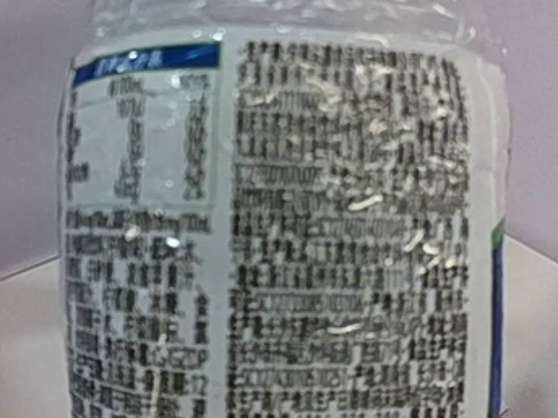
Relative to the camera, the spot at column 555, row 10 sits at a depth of 0.552 meters.
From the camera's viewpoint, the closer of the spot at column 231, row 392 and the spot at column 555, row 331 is the spot at column 231, row 392.
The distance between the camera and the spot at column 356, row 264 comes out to 0.053 meters.
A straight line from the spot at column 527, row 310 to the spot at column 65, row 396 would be 0.499 meters long.
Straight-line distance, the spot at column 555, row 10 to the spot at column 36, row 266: 0.698 meters.
